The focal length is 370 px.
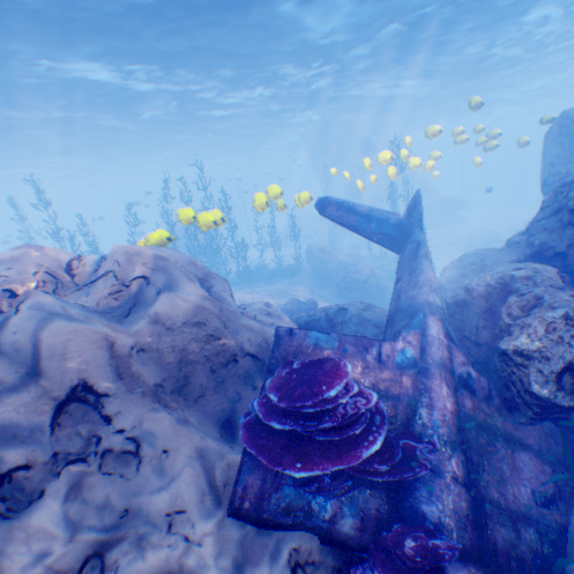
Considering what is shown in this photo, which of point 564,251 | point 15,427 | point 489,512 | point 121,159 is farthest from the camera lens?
point 121,159

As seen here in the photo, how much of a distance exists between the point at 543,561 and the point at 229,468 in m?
4.18

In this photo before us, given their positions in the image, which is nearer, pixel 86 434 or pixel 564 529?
pixel 86 434

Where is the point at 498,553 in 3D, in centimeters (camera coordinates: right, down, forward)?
(259, 326, 434)

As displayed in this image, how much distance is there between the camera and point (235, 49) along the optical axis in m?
19.3

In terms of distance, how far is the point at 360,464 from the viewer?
4.35m

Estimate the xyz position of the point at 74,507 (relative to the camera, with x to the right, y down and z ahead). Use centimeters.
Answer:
(-200, 210, 365)

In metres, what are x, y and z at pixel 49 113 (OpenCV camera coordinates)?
(-15.24, -11.19, 24.96)

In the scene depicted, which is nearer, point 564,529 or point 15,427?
point 15,427

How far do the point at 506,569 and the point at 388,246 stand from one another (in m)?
6.50

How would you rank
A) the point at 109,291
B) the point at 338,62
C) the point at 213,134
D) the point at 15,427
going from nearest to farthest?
the point at 15,427 < the point at 109,291 < the point at 338,62 < the point at 213,134

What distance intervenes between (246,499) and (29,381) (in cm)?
265

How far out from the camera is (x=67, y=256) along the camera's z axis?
7.04 m

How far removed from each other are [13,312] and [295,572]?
421 centimetres

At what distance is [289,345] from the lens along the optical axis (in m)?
5.43

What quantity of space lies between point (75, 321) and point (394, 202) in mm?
22147

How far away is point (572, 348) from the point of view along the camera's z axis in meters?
4.29

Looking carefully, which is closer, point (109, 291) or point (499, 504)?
point (499, 504)

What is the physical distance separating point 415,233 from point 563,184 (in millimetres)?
3445

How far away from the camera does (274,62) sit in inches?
855

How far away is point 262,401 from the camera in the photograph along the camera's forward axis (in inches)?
184

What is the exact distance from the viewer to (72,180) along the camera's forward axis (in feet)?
171

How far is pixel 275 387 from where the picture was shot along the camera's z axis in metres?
4.53
